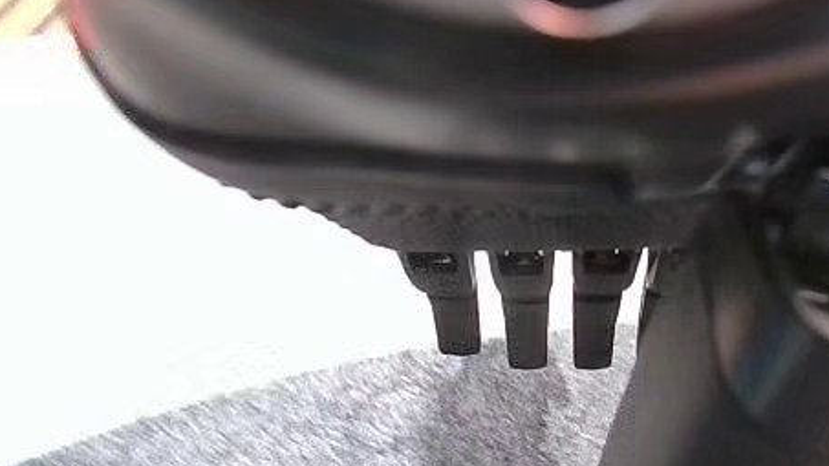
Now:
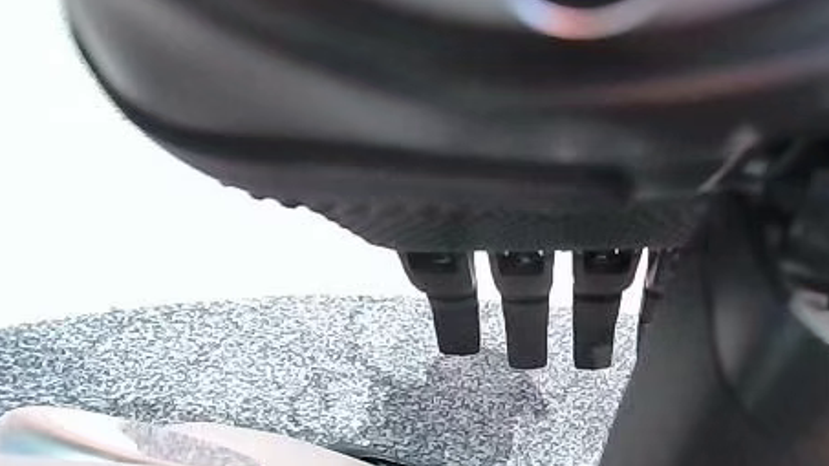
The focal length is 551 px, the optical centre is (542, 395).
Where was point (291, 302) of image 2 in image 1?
[306, 378]
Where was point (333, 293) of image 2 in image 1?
[347, 360]
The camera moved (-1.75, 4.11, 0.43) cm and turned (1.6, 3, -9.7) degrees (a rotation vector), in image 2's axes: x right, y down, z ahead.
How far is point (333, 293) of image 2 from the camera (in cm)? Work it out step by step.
Same point in image 1: (347, 360)
Lens distortion: small
Without the rotation = (347, 360) rotated by (-1.6, -3, 9.7) degrees = (322, 339)
Parallax in y = 339 - 293 = 46 px
Pixels from centre = 339 - 395 = -56 px
Depth = (focal length * move down - pixels from centre * move ahead) / parallax = (551 * 4.11 - (-56) * 0.43) / 46 = (2264.61 - (-24.08)) / 46 = 2288.69 / 46 = 49.8 cm
